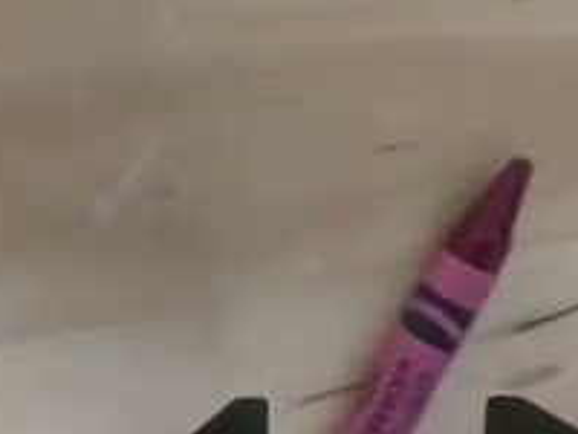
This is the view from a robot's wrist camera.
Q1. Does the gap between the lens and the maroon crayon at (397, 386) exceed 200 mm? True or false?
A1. False.

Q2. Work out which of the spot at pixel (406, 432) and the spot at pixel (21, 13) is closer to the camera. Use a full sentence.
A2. For the spot at pixel (406, 432) versus the spot at pixel (21, 13), closer to the camera is the spot at pixel (21, 13).

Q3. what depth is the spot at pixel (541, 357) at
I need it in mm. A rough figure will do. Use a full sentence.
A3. The estimated depth of the spot at pixel (541, 357) from the camera is 131 mm.

